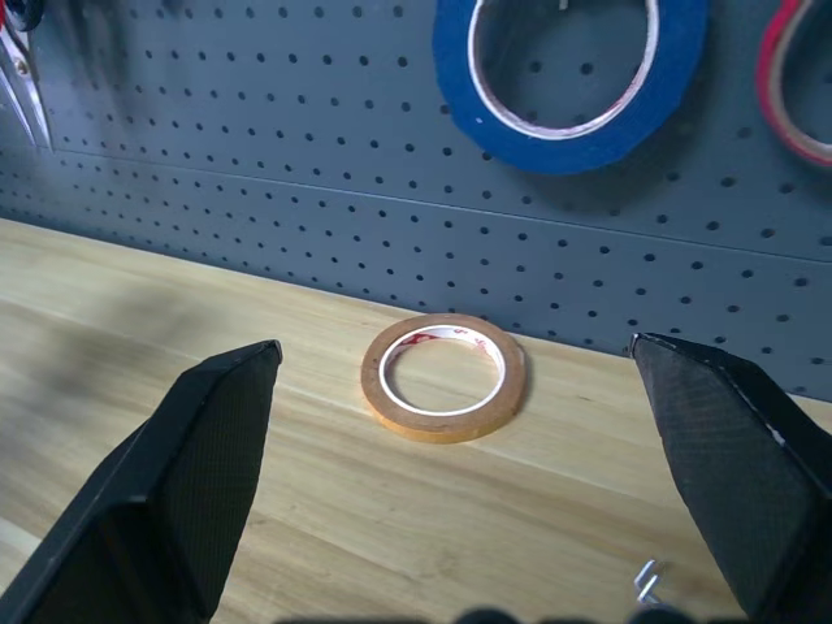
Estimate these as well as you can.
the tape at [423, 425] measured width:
10cm.
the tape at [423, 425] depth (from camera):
30cm.
